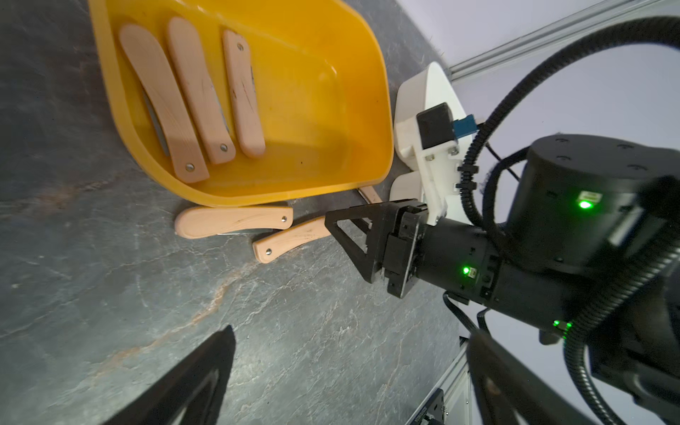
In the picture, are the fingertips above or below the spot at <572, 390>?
above

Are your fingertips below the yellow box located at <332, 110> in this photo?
yes

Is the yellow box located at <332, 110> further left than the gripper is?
yes

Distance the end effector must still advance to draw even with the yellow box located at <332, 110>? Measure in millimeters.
257 mm

